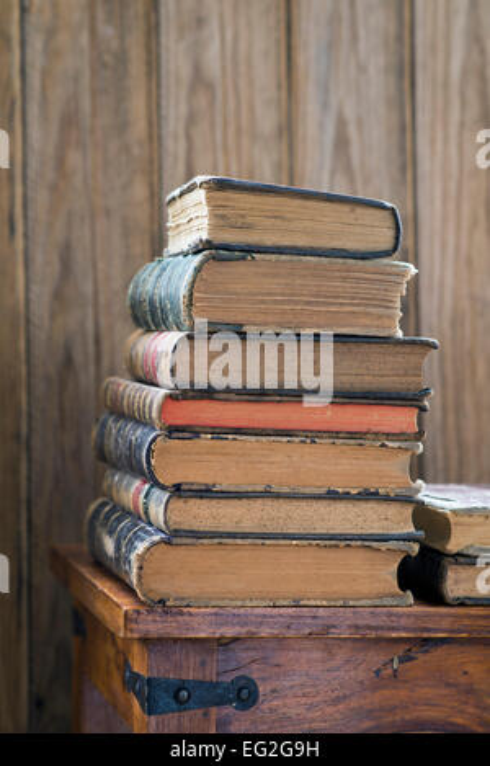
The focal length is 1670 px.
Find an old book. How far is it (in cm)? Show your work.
Position in the image: (242, 567)
Opposite edges: (89, 547), (409, 596)
Size in pixels = sqrt((409 - 89)^2 + (596 - 547)^2) = 324 px
True size: about 16.3 cm
Depth = focal length * true size / size in pixels = 1670 * 16.3 / 324 = 84.0 cm
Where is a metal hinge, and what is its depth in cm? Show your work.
Position in the image: (188, 693)
Opposite edges: (126, 690), (257, 696)
Size in pixels = sqrt((257 - 126)^2 + (696 - 690)^2) = 131 px
True size: about 6.5 cm
Depth = focal length * true size / size in pixels = 1670 * 6.5 / 131 = 82.9 cm
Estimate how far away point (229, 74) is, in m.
1.086
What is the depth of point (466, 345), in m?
1.114
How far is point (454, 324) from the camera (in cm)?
111.2
